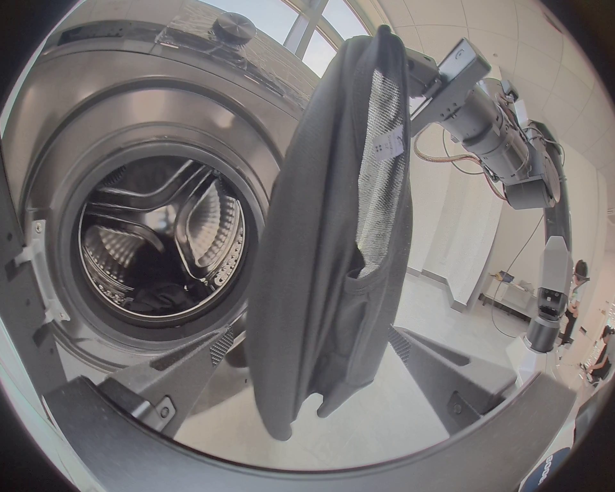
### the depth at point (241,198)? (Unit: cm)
24.7 centimeters.

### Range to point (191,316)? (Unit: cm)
27.2 centimeters.

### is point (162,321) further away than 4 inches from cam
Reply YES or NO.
YES.

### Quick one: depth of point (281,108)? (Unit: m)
0.211 meters.

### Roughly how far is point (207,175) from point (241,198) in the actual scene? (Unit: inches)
11.5 inches.

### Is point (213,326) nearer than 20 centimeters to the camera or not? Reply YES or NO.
NO.

